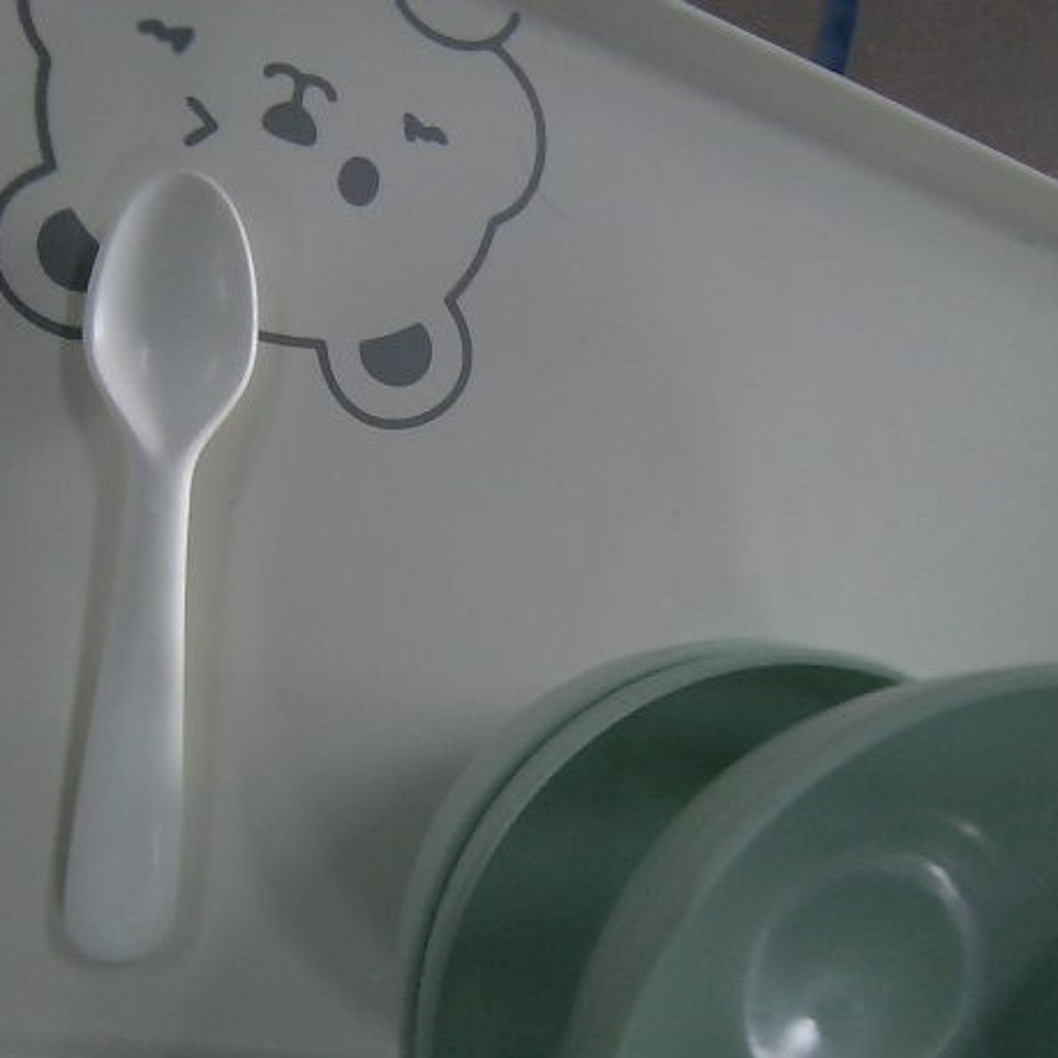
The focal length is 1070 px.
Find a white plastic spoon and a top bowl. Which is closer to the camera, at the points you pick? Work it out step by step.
White plastic spoon: at (160, 580), depth ≈ 21.9 cm
Top bowl: at (957, 927), depth ≈ 19.8 cm
Compare the depths: 19.8 < 21.9
Closer: top bowl
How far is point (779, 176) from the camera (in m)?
0.270
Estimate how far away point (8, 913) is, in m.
0.219
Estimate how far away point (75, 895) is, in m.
0.220
